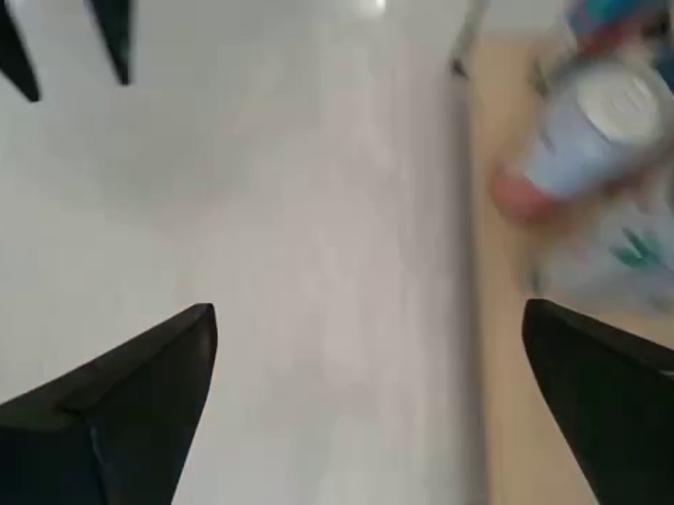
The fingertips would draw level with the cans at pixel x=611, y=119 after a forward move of 16 centimeters.
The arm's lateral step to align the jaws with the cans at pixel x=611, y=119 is 14 centimeters to the right.
